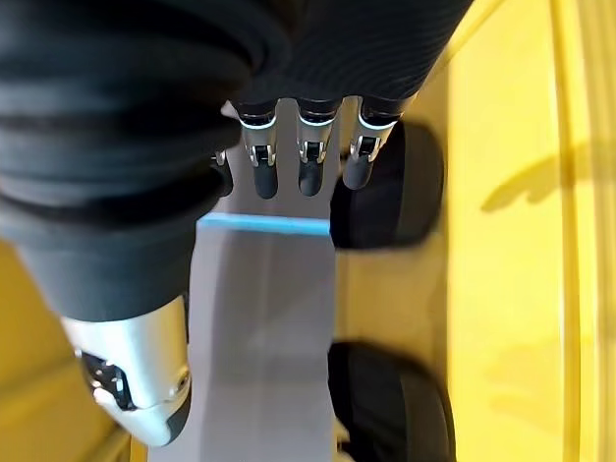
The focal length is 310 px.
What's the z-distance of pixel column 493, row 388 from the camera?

25.0 centimeters.

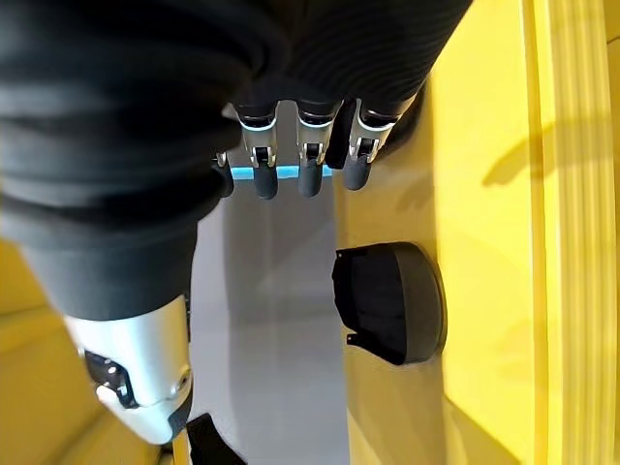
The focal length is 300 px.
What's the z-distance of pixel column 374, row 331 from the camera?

42.7 centimeters.

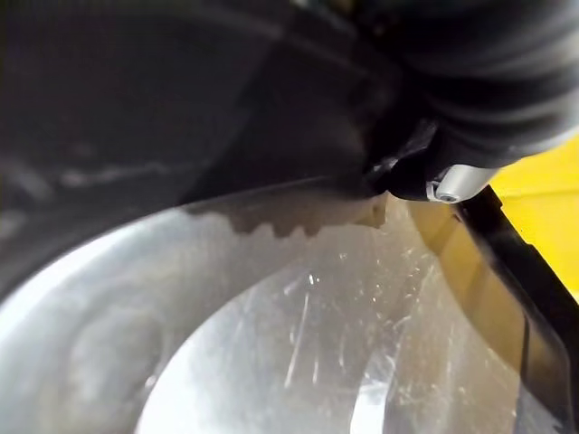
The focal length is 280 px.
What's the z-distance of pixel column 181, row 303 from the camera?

7.4 centimeters.

